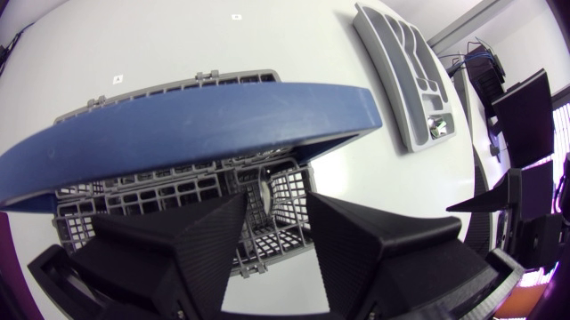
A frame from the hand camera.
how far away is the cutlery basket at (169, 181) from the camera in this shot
4.7 in

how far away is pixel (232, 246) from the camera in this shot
3.3 in

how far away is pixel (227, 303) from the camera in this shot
8.0 in

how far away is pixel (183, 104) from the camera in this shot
1.5 in

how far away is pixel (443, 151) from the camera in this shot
16.1 in

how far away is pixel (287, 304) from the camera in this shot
8.8 in

